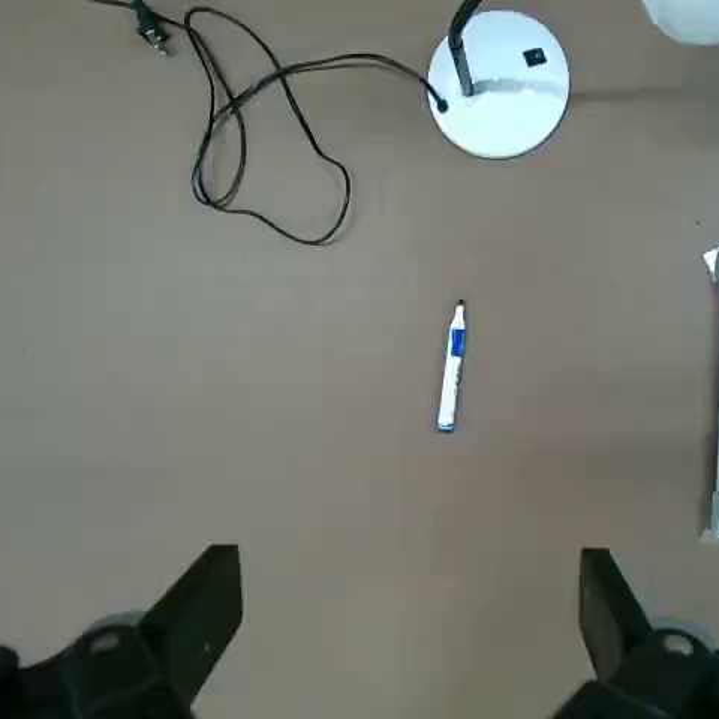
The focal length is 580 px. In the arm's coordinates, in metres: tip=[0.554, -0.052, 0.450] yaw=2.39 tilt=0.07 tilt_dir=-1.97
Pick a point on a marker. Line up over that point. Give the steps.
Marker: pixel (451, 367)
Going straight down, the gripper lands at: (453, 389)
Gap right in the picture: about -0.003 m
Gap up in the picture: about 0.022 m
Picture right, in the arm's axes = (cos(yaw), sin(yaw)) = (cos(2.39), sin(2.39)) = (-0.731, 0.683)
Picture up, in the arm's axes = (-sin(yaw), cos(yaw)) = (-0.683, -0.731)
Move = gap right * picture right + gap up * picture up = -0.003 * (-0.731, 0.683) + 0.022 * (-0.683, -0.731) = (-0.013, -0.018) m
Target = tip + move = (0.554, -0.052) + (-0.013, -0.018) = (0.541, -0.070) m
Length of the move = sqrt((-0.013)^2 + (-0.018)^2) = 0.022 m
Already lined up (within 0.02 m)? 0.022 >= 0.02, so no
